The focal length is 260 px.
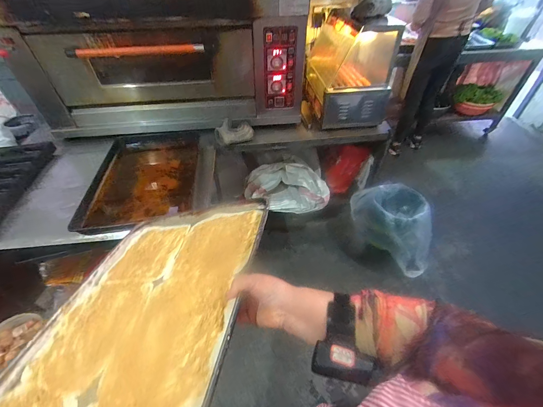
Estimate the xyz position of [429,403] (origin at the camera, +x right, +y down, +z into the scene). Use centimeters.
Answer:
(13.5, 17.1, 22.0)

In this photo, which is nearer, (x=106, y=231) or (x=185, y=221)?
(x=185, y=221)

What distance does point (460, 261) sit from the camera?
1446mm

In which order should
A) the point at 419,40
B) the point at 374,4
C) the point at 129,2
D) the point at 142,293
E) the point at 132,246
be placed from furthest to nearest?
the point at 419,40, the point at 374,4, the point at 129,2, the point at 132,246, the point at 142,293

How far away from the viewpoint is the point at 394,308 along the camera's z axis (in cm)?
32.7

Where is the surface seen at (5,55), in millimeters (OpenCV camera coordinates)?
(-1111, -620, 1078)

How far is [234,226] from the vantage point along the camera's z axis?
0.561 metres

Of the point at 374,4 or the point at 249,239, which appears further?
the point at 374,4

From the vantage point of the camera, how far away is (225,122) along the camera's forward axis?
4.389 ft

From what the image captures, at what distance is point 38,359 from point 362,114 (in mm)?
1533

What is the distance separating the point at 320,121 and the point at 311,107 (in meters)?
0.240

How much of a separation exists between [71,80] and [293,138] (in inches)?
45.09

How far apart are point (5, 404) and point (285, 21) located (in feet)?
4.443

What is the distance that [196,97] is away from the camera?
1384mm

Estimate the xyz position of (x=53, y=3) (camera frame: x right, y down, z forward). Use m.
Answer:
(-0.849, -0.780, 1.002)

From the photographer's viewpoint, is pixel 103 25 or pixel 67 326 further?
pixel 103 25

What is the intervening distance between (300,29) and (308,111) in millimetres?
510

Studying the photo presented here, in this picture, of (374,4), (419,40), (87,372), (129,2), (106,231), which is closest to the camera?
(87,372)

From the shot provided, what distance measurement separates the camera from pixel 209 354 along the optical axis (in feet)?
1.114

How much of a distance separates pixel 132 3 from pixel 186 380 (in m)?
1.358

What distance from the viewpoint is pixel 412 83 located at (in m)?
2.068

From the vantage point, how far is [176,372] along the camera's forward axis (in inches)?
13.04

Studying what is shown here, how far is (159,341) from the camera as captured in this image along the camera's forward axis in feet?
1.237
